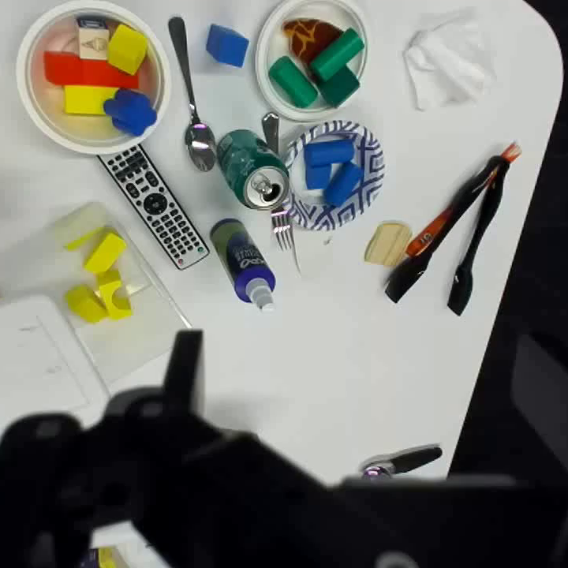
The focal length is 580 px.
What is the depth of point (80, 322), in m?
0.801
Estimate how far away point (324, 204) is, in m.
0.805
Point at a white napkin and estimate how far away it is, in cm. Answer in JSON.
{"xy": [450, 64], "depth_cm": 72.8}
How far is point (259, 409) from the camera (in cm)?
99.5
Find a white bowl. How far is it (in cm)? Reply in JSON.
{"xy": [88, 135], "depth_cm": 63.8}
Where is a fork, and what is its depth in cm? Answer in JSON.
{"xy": [270, 121], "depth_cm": 72.7}
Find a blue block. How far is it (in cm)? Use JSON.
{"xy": [225, 42], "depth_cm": 63.5}
